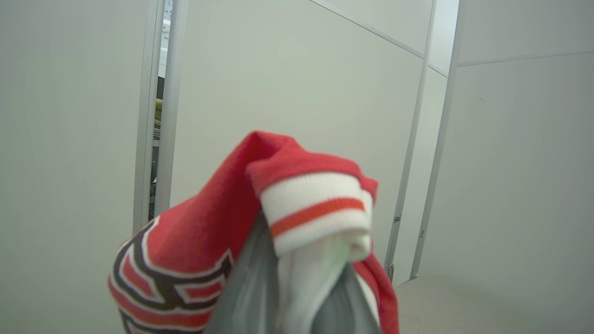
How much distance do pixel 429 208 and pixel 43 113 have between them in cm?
132.1

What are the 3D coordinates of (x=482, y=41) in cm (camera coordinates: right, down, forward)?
(75.4, -50.0, 87.0)

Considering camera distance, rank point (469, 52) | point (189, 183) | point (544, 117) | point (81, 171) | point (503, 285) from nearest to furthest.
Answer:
point (81, 171), point (189, 183), point (544, 117), point (503, 285), point (469, 52)

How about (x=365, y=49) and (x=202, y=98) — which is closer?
(x=202, y=98)

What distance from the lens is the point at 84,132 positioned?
46.2cm

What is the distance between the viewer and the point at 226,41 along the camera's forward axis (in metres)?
0.567

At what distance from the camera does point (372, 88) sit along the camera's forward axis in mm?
892

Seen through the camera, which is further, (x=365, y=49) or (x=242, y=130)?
(x=365, y=49)

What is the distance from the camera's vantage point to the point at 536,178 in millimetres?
733

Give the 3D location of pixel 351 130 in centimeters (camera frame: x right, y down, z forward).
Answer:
(22.1, -13.6, 88.2)

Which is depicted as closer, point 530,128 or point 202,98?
point 202,98

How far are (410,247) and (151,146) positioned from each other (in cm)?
122.8

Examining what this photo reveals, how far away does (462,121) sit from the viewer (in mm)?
933

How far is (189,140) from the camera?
57.2cm

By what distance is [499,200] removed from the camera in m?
0.821

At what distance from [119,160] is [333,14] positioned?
73.4cm

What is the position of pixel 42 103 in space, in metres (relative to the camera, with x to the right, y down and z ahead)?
(-0.492, -0.121, 0.414)

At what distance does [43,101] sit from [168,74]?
0.779 feet

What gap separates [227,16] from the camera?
0.555m

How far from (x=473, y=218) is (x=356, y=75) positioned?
741mm

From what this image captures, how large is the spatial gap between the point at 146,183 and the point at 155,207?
6.6 cm

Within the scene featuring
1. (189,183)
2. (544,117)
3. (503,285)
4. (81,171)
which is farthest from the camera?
(503,285)

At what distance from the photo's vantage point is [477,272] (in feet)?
2.870
